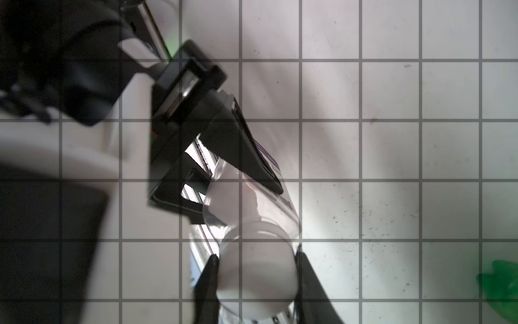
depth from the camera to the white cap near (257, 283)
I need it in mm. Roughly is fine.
Approx. 81 mm.
